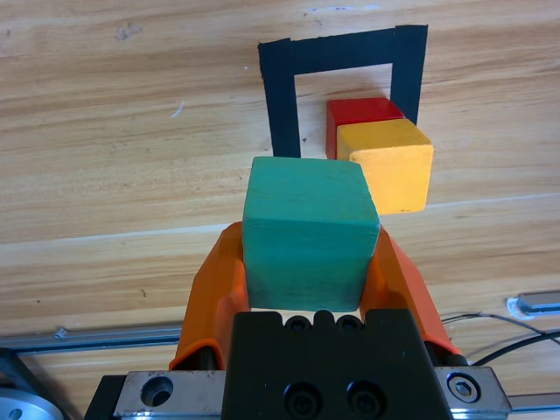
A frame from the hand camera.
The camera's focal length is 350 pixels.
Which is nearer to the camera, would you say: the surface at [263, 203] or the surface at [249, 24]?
The surface at [263, 203]

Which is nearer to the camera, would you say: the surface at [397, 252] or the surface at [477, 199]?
The surface at [397, 252]

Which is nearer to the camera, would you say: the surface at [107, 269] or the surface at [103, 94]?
The surface at [103, 94]

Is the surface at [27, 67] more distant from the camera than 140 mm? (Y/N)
Y

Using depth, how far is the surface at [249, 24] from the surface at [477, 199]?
Approx. 214 mm

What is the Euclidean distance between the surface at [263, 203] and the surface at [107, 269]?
Approx. 255 mm

